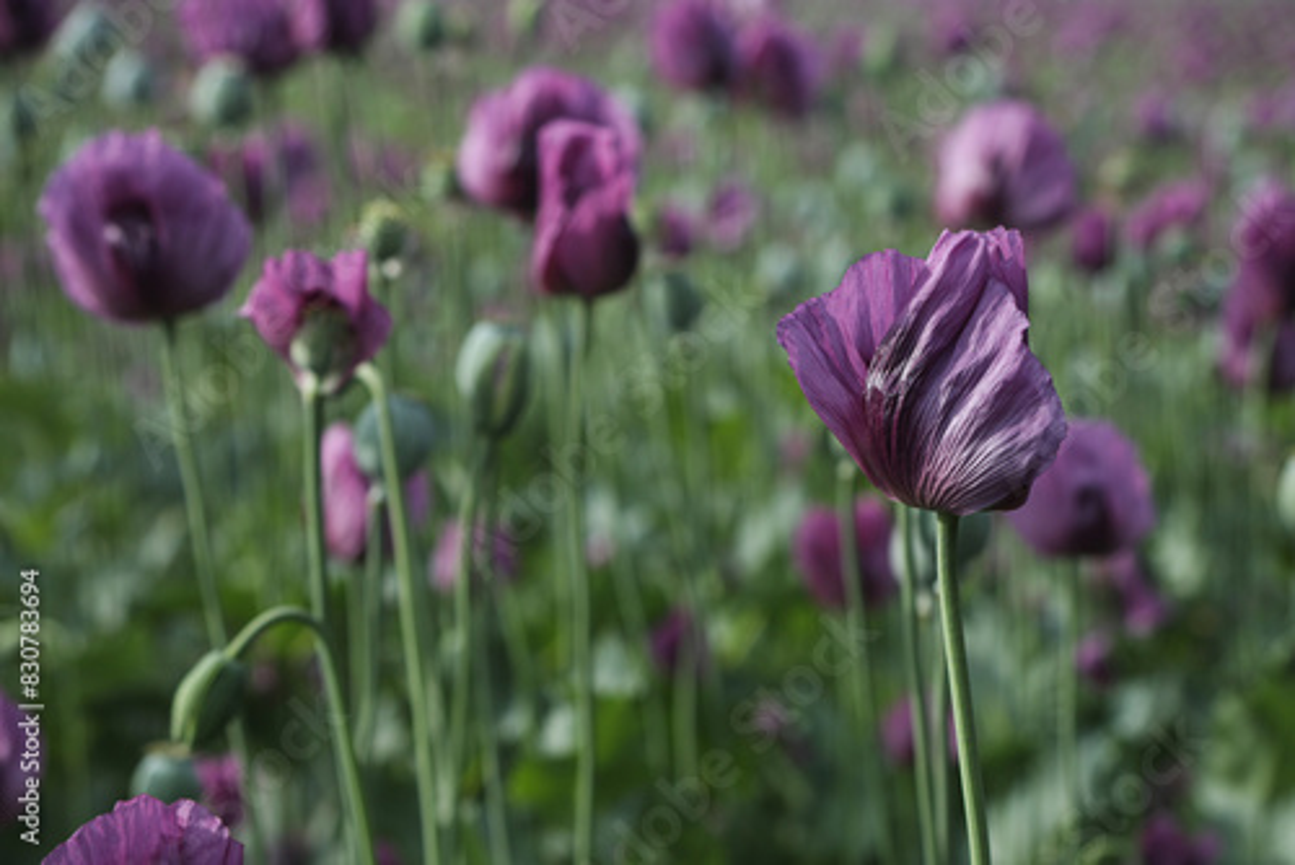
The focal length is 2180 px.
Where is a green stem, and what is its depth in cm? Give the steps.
Pixel: (464, 615)
Edge pixels: (454, 793), (485, 444)
Size in pixels = √((485 - 454)² + (793 - 444)²) = 350 px
True size ≈ 11.8 cm
Distance = focal length · true size / size in pixels = 2180 · 11.8 / 350 = 73.5 cm
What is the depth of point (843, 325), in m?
0.518
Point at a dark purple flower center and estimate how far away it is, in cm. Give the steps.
Pixel: (133, 242)
Edge pixels: (125, 203), (143, 291)
Size in pixels = √((143 - 125)² + (291 - 203)²) = 90 px
True size ≈ 3.1 cm
Distance = focal length · true size / size in pixels = 2180 · 3.1 / 90 = 75.1 cm
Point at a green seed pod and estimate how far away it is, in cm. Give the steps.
Pixel: (493, 376)
Edge pixels: (493, 322), (495, 436)
Size in pixels = √((495 - 493)² + (436 - 322)²) = 114 px
True size ≈ 4.0 cm
Distance = focal length · true size / size in pixels = 2180 · 4.0 / 114 = 76.5 cm
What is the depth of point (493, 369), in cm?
76.9
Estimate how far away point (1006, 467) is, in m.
0.511
